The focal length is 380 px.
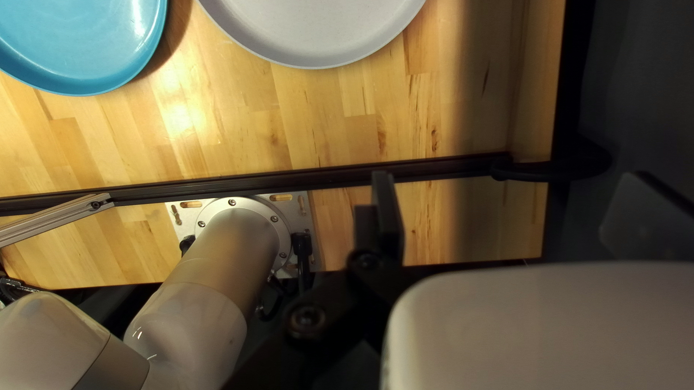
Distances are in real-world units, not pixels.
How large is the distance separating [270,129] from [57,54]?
243 millimetres

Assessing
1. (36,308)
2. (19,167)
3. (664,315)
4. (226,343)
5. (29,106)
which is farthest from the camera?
(19,167)

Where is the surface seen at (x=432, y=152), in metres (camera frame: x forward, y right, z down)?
(0.440, 0.103, -0.046)

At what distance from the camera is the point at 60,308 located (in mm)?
243

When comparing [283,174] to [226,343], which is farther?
[283,174]

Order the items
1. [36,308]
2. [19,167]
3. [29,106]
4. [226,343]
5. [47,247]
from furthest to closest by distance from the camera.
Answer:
[47,247] > [19,167] > [29,106] > [226,343] > [36,308]

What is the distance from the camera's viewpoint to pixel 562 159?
414 millimetres

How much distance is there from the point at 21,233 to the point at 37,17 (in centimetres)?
23.0

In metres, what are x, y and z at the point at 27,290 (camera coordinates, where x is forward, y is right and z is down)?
(0.587, -0.483, 0.150)

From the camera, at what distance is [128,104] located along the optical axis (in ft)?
1.450

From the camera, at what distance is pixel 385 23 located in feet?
1.241

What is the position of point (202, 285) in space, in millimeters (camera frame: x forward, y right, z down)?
(346, -126, 84)

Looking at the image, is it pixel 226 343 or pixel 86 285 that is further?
pixel 86 285

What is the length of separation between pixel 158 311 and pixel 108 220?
25.2cm

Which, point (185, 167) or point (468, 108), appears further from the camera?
point (185, 167)

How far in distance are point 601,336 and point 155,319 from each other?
0.348 meters

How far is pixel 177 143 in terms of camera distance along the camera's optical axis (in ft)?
1.507

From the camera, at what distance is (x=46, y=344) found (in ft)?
0.737

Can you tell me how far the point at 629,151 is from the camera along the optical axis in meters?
0.405

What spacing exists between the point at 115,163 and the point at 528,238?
0.525 metres

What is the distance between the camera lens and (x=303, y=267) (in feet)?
1.659

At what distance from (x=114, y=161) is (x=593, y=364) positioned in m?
0.532

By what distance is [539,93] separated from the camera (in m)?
0.401
